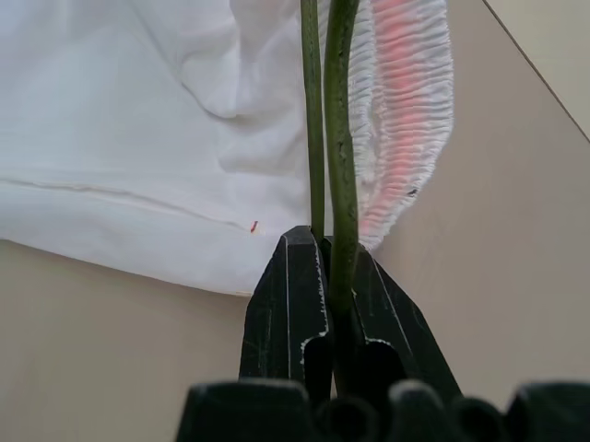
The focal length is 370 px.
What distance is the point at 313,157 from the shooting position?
0.10 m

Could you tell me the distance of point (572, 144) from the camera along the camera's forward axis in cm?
24.7

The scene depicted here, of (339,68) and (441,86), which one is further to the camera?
(441,86)

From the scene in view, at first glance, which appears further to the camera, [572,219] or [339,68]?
[572,219]

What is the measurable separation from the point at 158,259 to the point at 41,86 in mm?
107

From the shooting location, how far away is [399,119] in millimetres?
109

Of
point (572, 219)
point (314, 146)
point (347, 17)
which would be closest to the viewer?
point (347, 17)

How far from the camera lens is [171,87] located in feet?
0.63

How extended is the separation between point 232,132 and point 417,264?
119mm

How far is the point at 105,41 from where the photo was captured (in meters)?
0.19

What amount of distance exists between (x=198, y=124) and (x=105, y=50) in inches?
2.58

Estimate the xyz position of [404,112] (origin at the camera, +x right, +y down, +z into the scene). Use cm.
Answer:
(3.4, -3.2, 10.9)

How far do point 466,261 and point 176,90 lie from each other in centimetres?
18.4

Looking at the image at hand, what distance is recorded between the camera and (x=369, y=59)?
0.346ft

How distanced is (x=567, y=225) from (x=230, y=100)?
22.0 centimetres

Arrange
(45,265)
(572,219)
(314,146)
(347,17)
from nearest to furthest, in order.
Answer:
(347,17) < (314,146) < (45,265) < (572,219)

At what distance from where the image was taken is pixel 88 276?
159 mm

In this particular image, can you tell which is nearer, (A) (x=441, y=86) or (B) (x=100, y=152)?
(A) (x=441, y=86)

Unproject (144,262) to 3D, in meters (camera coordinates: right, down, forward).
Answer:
(-0.065, 0.019, 0.163)

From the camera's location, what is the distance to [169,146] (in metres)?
0.18

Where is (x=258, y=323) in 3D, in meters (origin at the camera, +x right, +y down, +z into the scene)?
(-0.005, 0.017, 0.061)

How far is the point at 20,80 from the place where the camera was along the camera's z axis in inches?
7.00

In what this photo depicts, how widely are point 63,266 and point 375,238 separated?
0.442 feet
